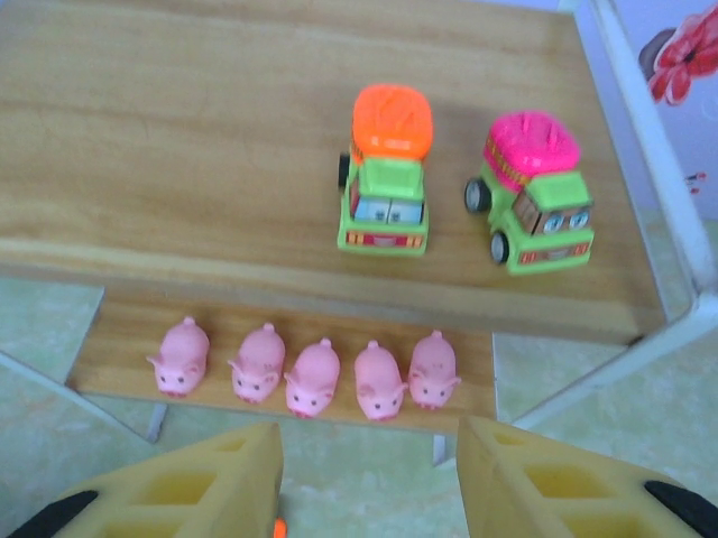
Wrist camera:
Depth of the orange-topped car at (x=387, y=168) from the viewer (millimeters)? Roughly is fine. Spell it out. One hundred thirty-two millimetres
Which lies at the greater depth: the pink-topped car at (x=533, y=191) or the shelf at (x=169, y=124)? The shelf
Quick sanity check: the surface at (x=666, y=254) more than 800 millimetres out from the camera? No
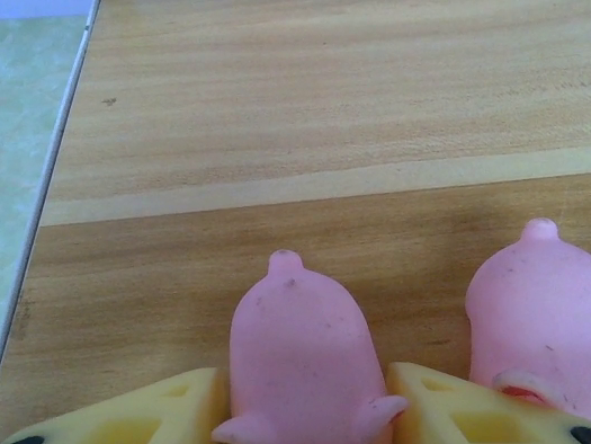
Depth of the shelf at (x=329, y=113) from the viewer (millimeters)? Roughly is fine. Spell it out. One hundred forty-one millimetres
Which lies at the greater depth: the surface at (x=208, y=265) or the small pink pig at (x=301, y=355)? The surface at (x=208, y=265)
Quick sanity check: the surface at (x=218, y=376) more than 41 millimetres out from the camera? Yes
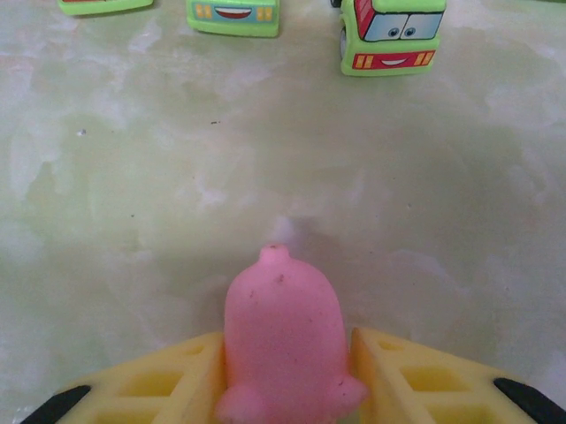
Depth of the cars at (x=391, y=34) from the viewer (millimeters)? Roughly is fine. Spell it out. Ninety-eight millimetres
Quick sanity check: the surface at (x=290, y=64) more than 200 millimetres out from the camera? No
